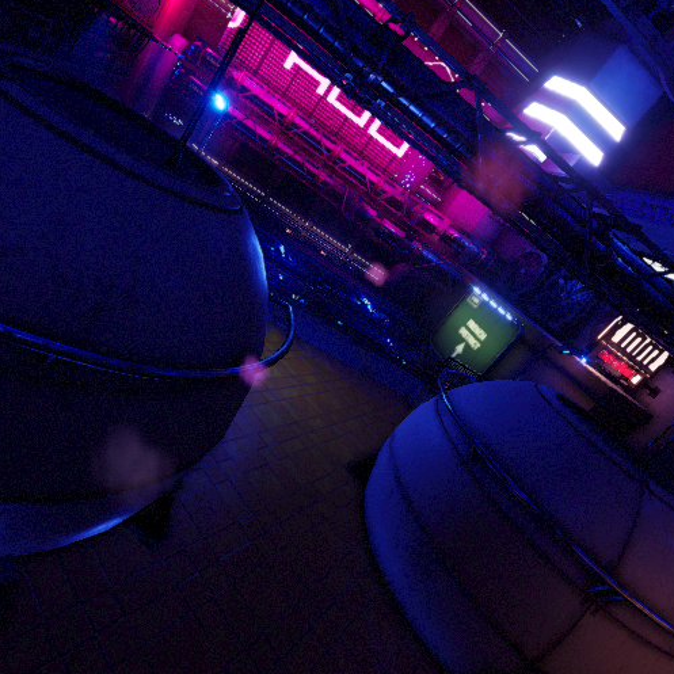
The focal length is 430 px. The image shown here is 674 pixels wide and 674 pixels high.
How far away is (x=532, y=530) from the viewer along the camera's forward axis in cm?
811

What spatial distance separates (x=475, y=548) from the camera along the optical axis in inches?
329

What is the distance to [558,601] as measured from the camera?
7.78m

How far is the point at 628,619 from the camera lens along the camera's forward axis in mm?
7685

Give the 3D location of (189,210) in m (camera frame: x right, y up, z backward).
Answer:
(-1.87, 1.60, -5.34)

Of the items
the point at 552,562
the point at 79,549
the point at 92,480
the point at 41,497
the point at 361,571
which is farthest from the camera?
the point at 361,571

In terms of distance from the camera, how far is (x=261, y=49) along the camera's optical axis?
116 feet

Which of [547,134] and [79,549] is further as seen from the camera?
[547,134]

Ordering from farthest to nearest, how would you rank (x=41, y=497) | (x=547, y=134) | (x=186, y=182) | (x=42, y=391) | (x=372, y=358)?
1. (x=547, y=134)
2. (x=372, y=358)
3. (x=186, y=182)
4. (x=41, y=497)
5. (x=42, y=391)

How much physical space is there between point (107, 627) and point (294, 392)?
341 inches

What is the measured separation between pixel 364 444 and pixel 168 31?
50.2 metres

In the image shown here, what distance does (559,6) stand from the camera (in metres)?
43.5

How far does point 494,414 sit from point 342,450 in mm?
4926

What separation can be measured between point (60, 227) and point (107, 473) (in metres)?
2.87

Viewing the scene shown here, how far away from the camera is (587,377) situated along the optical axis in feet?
72.9

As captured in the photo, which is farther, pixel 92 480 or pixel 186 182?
pixel 186 182

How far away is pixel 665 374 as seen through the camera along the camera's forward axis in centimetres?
2263

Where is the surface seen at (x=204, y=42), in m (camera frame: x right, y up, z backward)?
(-11.09, 24.58, -34.62)

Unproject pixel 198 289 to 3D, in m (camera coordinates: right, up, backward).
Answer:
(-1.73, 0.61, -5.34)

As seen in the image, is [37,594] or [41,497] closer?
[41,497]

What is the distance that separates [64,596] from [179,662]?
1.79 metres

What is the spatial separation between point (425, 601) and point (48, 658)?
6.44 metres

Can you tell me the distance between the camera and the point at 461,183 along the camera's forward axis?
15080 mm
